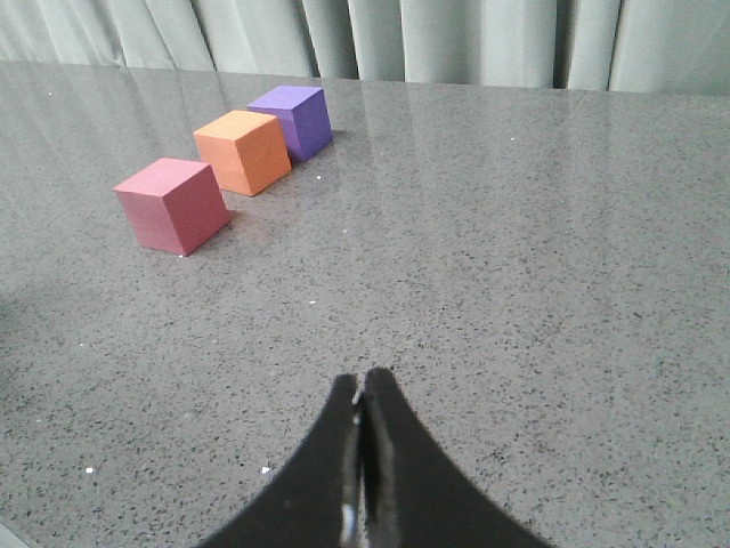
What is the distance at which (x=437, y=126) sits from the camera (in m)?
0.621

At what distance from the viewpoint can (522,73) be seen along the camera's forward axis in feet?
2.181

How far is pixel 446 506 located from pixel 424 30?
2.373ft

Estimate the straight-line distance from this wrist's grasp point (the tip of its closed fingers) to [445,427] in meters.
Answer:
0.197

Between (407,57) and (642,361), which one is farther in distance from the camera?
(407,57)

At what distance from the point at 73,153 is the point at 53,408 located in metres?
0.466

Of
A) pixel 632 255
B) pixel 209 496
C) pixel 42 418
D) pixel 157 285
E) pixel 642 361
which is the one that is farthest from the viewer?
pixel 157 285

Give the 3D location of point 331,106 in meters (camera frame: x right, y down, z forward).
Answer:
(-0.038, -0.197, 0.721)

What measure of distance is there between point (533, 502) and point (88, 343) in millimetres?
316

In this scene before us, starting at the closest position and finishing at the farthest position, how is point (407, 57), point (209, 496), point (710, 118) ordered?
1. point (209, 496)
2. point (710, 118)
3. point (407, 57)

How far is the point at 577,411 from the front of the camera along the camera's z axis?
29.7cm

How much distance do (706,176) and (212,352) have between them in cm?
40.8

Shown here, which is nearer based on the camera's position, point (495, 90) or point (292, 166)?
point (292, 166)

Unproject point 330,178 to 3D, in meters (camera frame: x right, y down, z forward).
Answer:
(-0.031, -0.082, 0.559)

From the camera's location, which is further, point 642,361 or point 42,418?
point 42,418

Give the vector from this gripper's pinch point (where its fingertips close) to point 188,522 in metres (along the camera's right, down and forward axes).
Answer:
(-0.088, 0.097, 0.164)

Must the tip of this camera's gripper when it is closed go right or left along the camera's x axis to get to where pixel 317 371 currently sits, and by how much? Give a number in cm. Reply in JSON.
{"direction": "left", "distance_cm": 3.0}

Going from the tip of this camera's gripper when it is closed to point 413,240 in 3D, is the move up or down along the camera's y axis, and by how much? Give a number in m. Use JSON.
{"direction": "up", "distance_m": 0.048}

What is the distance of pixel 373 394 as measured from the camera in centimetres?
10.1

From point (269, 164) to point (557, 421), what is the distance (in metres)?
0.375

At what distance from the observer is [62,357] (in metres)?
0.399

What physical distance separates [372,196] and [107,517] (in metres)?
0.327

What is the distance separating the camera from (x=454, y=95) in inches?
26.94

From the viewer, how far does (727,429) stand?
10.84 inches

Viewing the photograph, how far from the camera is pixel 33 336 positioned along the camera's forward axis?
0.424 metres

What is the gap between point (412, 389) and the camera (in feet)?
1.067

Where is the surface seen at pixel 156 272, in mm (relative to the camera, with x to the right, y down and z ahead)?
(-170, 9, 469)
